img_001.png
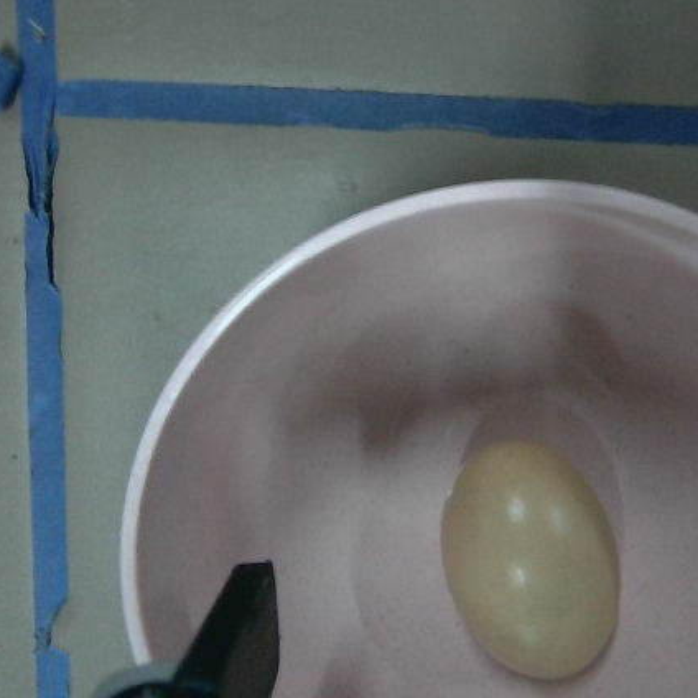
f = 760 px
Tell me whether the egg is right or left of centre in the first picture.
right
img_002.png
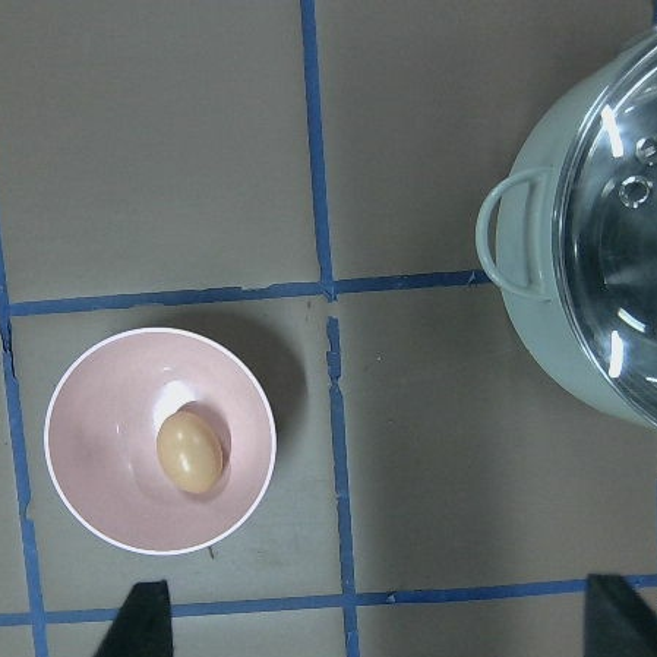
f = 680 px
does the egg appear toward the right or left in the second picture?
left
